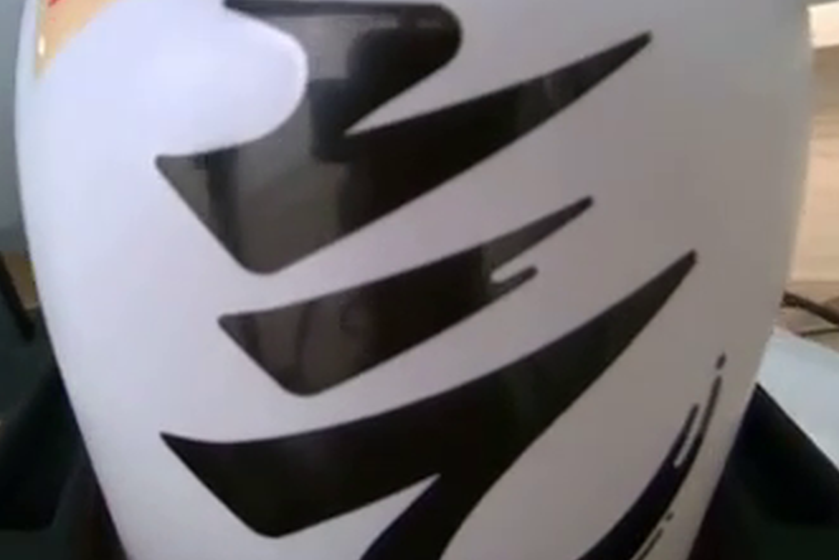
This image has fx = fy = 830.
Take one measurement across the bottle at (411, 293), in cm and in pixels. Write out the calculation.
True size ≈ 6.3 cm
Opposite edges: (41, 293), (779, 293)
Size in the image = 779 - 41 = 738 px
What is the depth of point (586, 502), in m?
0.069
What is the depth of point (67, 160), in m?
0.064
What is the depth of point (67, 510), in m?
0.082
